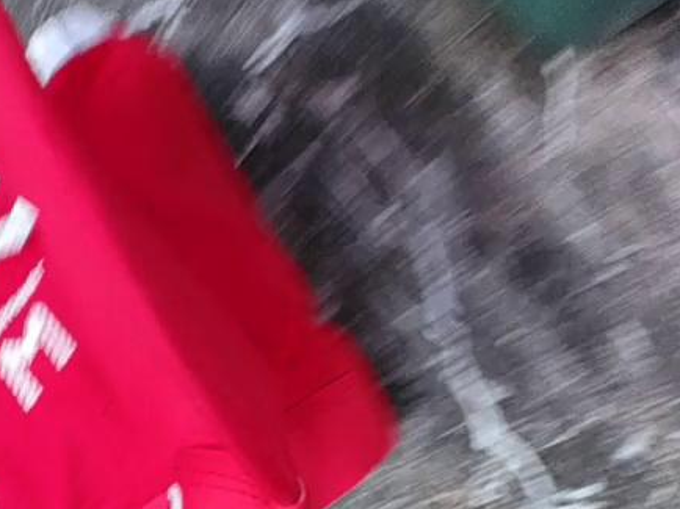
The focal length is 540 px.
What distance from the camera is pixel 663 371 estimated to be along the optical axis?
0.209m

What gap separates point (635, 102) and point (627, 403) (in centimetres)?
13.7

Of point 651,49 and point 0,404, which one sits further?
point 651,49

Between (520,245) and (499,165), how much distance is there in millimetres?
35

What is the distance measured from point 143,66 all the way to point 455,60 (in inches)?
5.20

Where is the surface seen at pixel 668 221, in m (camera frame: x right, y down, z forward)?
(0.151, -0.017, 0.216)

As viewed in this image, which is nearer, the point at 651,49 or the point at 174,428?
the point at 174,428

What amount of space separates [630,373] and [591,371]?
0.020m

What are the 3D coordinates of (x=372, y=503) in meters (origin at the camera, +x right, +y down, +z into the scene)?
(0.015, 0.102, 0.204)

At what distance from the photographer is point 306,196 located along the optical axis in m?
0.219

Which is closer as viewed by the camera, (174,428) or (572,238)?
(174,428)

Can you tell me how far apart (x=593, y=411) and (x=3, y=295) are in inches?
10.49

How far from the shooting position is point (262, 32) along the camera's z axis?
0.746 ft

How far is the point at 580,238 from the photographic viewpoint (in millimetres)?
216

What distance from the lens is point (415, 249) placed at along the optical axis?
216mm

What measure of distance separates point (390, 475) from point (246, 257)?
10.5cm

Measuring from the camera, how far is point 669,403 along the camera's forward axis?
0.207 meters

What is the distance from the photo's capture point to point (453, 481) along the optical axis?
205mm

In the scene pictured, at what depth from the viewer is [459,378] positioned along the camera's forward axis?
0.210 m

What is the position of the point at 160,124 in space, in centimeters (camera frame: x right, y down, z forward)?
(-6.6, -5.0, 19.0)

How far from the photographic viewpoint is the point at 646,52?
225 millimetres
